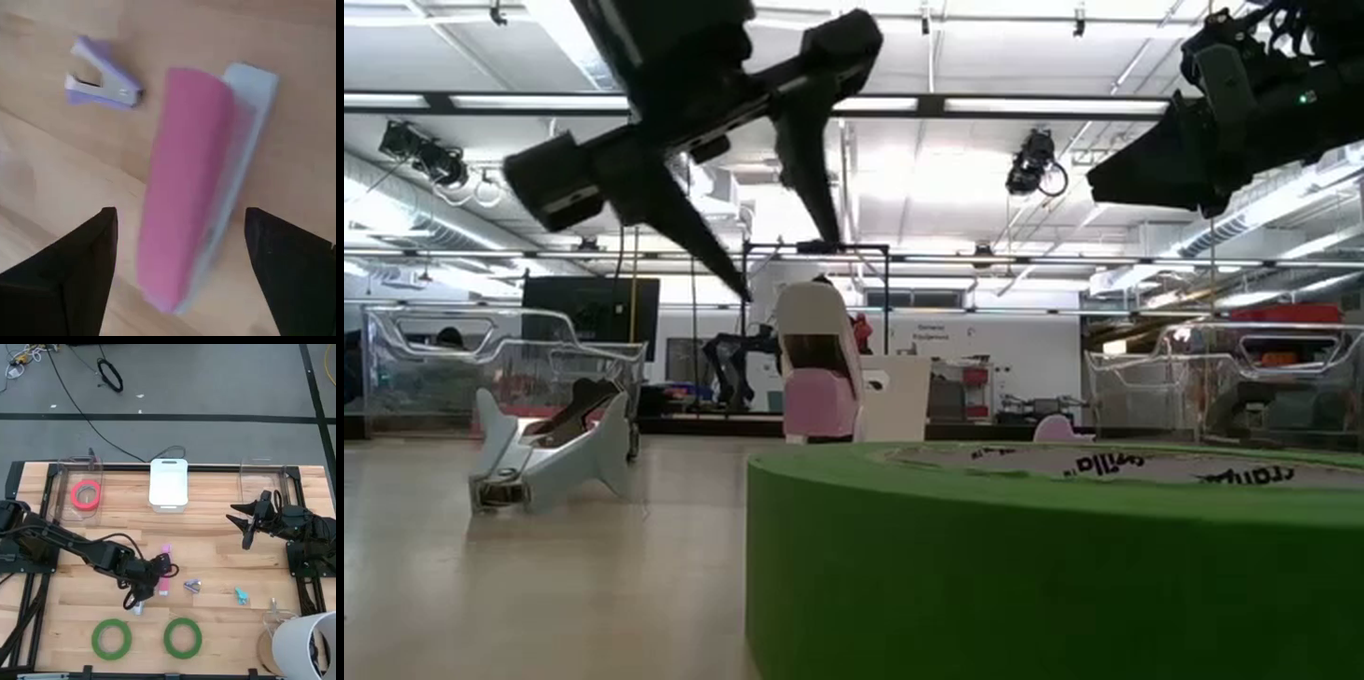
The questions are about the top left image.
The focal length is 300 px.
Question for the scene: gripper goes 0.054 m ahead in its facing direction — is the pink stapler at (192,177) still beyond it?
no

